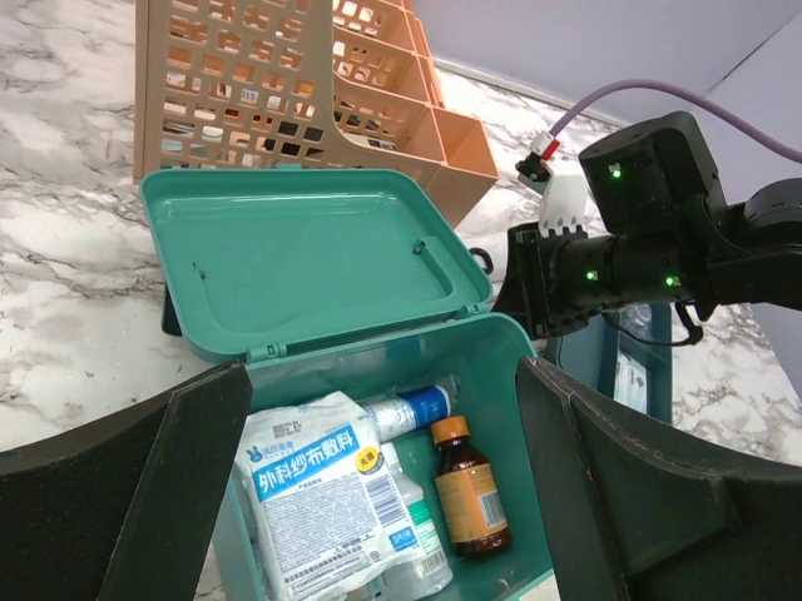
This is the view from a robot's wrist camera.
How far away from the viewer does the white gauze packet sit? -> approx. 27.4 cm
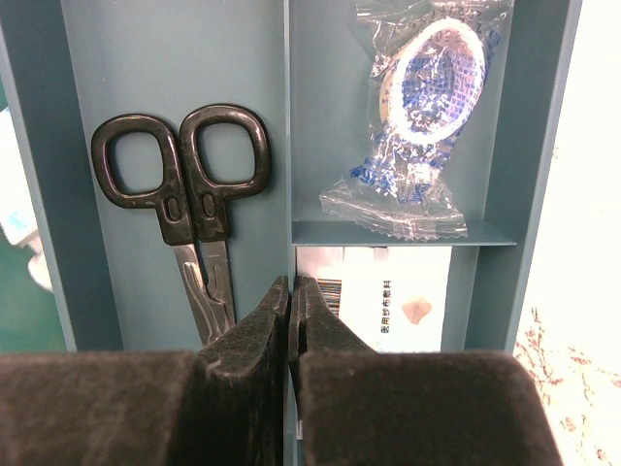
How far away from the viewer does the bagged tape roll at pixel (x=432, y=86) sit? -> approx. 12.3 cm
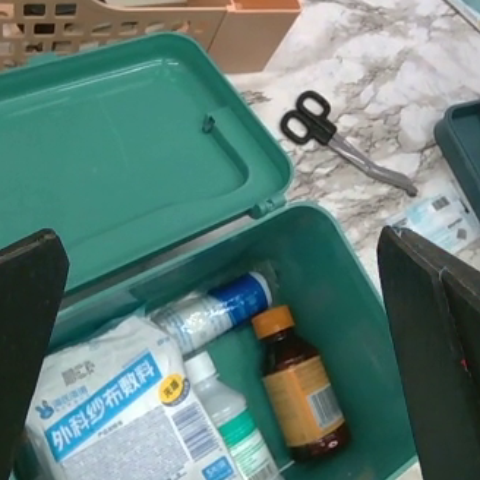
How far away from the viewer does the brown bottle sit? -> approx. 38.2 cm
